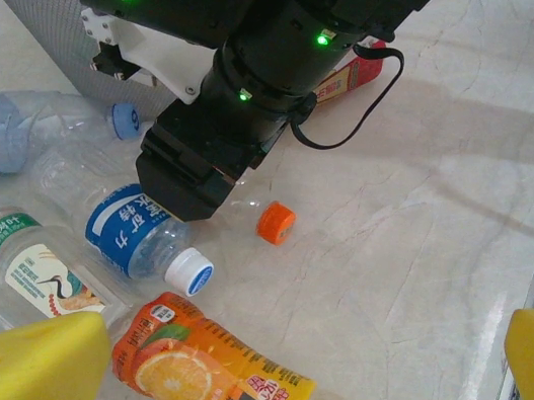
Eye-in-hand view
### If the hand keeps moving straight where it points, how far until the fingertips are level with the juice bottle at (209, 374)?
About 9.6 centimeters.

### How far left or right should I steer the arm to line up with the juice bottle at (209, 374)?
Left: 5.7 centimeters.

